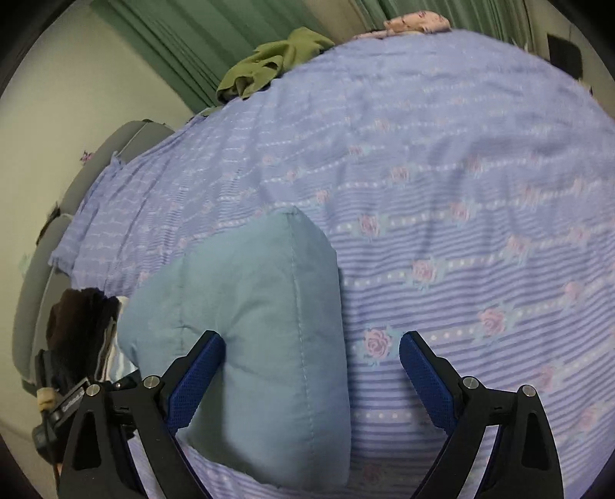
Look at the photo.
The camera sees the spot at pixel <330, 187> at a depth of 24.2 centimeters.
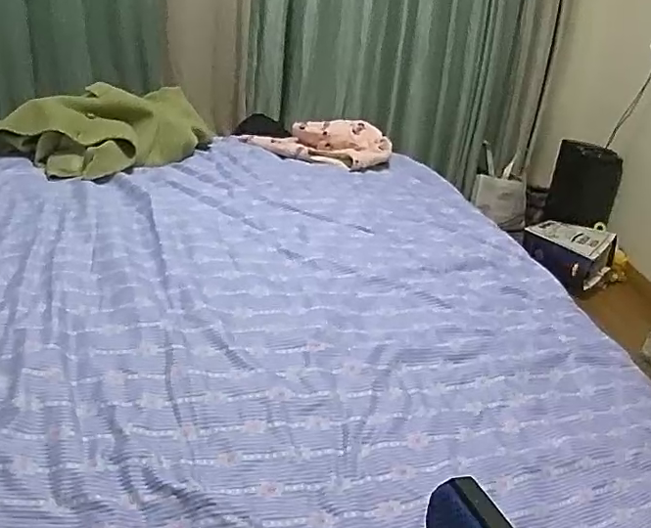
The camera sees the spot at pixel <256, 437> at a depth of 73.1 centimeters.
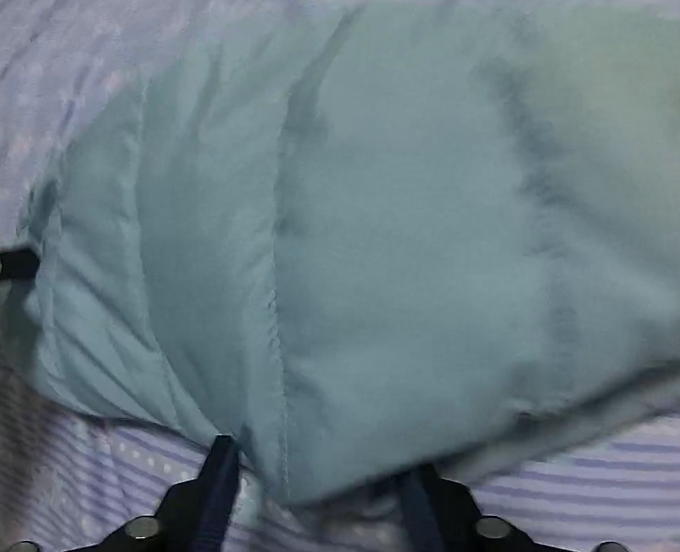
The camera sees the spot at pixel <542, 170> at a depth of 11.0 centimeters.
